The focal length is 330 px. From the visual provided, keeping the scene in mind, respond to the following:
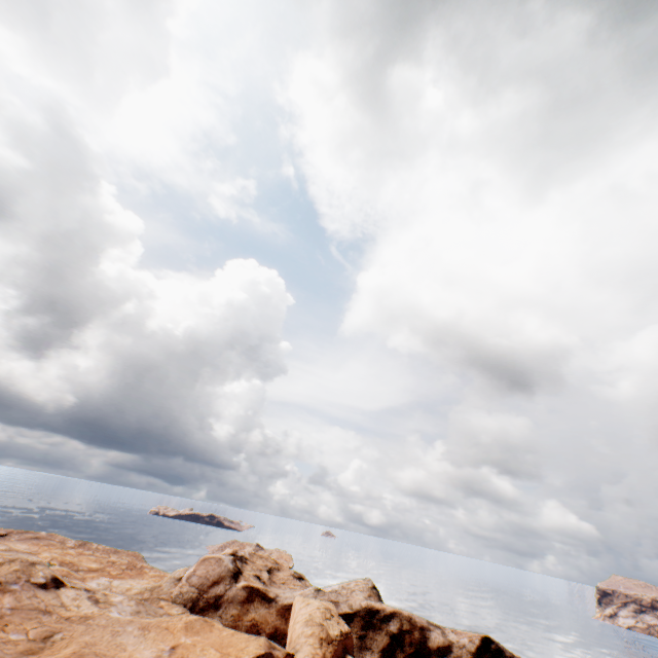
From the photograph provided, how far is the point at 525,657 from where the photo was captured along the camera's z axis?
64188 mm

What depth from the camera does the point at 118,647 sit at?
20812mm

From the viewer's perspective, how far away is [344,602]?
3691cm

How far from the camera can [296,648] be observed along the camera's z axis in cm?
2569

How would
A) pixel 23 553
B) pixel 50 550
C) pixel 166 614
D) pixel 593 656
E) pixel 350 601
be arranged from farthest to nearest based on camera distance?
pixel 593 656 > pixel 50 550 > pixel 350 601 > pixel 166 614 > pixel 23 553

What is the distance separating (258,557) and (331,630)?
107ft

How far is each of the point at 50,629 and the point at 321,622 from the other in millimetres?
19522

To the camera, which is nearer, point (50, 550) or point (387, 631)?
point (387, 631)

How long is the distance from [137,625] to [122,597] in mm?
7371

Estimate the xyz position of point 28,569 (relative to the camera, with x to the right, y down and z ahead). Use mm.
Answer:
(-22237, 17752, 24328)

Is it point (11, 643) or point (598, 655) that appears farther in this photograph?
point (598, 655)

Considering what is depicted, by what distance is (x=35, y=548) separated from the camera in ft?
131

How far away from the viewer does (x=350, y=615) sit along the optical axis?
3566 cm

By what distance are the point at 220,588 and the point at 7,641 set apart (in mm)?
22691

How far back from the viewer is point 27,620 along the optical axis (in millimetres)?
20625

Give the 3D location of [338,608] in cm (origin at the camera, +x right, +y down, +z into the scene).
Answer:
(108, 3076, 3625)

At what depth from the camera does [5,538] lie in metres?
40.1

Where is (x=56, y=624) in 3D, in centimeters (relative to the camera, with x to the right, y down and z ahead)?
(-1779, 1926, 2144)

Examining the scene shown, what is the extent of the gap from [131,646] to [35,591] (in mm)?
8280

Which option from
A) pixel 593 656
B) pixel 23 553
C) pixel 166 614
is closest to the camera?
pixel 23 553

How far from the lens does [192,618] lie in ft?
84.2

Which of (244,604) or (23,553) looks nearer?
(23,553)

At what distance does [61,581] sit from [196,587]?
52.9 feet
